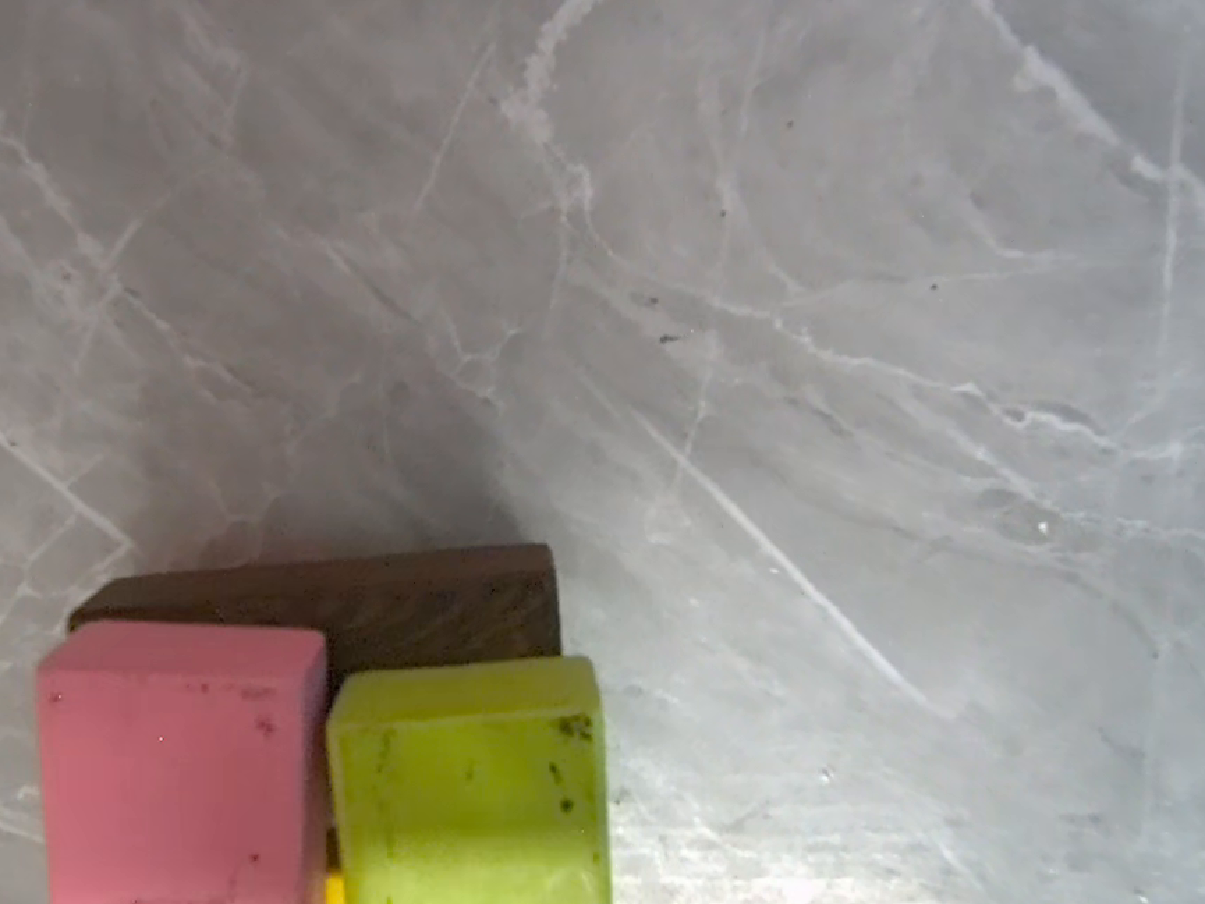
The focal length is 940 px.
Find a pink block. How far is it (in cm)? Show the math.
Pixel: (181, 776)
Edges: (52, 901), (321, 901)
Apparent size = 321 - 52 = 269 px
Actual size: about 3.0 cm
Distance from the camera = focal length * actual size / apparent size = 940 * 3.0 / 269 = 10.5 cm
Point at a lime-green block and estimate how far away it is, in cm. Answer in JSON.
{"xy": [460, 752], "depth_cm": 10.2}
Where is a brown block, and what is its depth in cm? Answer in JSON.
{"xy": [470, 602], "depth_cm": 11.4}
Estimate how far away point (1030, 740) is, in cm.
15.2
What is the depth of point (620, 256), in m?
0.14
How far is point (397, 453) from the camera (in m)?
0.14
